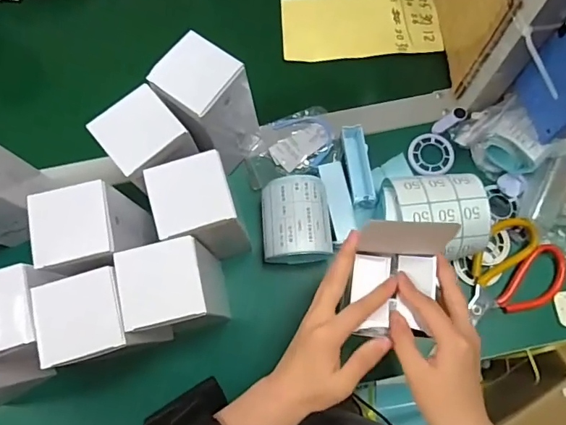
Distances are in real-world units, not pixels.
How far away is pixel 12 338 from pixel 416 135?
1.633 ft

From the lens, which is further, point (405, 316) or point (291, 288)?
point (291, 288)

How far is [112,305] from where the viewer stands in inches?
15.80

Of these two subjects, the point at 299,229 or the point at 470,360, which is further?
the point at 299,229

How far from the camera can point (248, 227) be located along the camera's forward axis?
585 millimetres

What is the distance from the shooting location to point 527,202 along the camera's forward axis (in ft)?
1.815

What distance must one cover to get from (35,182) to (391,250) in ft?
1.413

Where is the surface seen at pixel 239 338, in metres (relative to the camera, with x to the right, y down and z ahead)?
(-0.052, 0.151, 0.561)

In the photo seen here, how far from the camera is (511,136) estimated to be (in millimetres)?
542

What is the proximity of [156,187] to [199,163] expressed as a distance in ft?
0.149

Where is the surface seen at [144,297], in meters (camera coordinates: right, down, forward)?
(-0.120, 0.073, 0.405)

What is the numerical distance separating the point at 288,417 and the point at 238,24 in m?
0.696

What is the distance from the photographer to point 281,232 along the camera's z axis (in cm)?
51.3

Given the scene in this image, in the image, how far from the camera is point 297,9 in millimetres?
660

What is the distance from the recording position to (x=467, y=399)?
13.87 inches

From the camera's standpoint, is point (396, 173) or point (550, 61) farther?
point (396, 173)

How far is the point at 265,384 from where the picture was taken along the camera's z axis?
406 mm

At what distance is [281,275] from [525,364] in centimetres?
56.7

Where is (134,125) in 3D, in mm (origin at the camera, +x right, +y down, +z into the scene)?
(-140, -82, 441)

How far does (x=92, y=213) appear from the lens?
0.420 m

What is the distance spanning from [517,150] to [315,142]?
0.240 meters

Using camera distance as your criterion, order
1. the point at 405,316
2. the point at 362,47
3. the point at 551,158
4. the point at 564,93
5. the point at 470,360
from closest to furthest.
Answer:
the point at 470,360
the point at 405,316
the point at 564,93
the point at 551,158
the point at 362,47

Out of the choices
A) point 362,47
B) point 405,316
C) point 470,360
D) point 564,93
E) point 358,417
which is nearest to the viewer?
point 470,360
